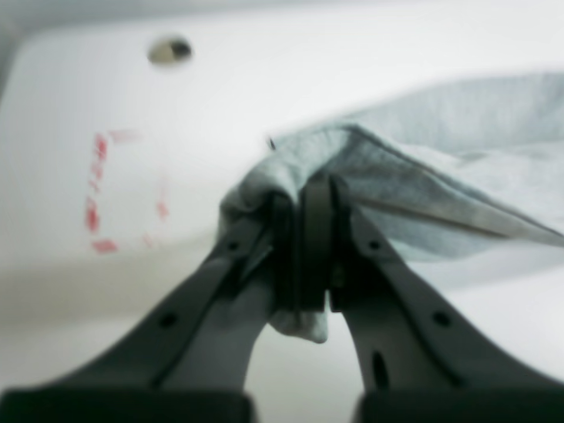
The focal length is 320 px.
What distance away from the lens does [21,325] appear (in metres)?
0.34

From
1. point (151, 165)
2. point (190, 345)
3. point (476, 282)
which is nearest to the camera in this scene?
point (190, 345)

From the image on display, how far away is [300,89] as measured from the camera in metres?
0.43

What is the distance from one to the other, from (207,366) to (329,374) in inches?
9.68

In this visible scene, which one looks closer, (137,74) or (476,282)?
(476,282)

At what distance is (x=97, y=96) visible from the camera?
0.47m

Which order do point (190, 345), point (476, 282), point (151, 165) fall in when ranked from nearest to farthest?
point (190, 345)
point (476, 282)
point (151, 165)

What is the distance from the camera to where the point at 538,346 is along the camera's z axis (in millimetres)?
263

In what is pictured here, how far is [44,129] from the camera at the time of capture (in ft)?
1.49

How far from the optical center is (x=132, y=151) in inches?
16.56

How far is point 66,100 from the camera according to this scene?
1.556ft

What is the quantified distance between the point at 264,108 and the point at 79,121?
0.25 meters

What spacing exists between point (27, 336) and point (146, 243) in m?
0.14

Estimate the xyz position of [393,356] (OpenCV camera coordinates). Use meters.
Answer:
(0.025, 0.032, 0.069)

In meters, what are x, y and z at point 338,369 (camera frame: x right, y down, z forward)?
(0.051, 0.141, 0.278)

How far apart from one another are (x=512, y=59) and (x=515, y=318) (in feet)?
1.16

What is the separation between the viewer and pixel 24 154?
439 mm

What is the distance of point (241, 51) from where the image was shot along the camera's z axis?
479mm

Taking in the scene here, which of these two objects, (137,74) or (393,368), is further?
(137,74)

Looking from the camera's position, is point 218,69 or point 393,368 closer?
point 393,368

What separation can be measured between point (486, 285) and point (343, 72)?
322 mm

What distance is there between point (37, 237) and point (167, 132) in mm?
189

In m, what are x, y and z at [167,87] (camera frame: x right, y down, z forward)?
(-0.159, -0.173, 0.463)
